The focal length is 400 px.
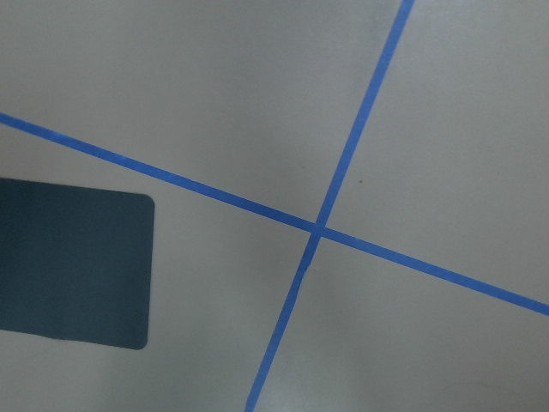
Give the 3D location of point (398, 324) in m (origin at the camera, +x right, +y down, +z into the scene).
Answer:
(0.123, 0.120, 0.394)

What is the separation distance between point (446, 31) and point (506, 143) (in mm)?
114

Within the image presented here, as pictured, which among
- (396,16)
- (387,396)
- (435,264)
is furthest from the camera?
(387,396)

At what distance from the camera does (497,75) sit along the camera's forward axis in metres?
0.347

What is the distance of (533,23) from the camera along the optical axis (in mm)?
338

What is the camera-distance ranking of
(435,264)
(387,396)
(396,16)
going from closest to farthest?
(396,16), (435,264), (387,396)

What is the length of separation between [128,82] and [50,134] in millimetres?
96

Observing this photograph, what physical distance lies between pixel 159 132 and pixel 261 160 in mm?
102

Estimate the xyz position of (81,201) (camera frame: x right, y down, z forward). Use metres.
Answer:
(-0.195, -0.003, 0.399)

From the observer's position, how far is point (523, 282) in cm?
37.7

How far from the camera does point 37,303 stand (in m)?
0.422

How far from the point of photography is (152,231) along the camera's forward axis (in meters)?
0.399

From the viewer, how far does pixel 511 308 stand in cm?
38.2

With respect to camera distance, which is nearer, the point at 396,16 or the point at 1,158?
the point at 396,16

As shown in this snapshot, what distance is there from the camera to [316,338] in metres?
0.404

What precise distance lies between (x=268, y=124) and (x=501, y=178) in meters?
0.220

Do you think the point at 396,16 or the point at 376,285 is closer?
the point at 396,16

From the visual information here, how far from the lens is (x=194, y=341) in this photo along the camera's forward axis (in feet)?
1.364

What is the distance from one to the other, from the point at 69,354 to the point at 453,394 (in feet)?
1.337

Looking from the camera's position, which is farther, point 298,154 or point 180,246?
point 180,246

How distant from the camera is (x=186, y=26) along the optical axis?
0.362 m

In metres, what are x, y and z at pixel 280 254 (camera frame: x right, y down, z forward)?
(0.006, 0.049, 0.392)

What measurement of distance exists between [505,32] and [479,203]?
0.496 feet
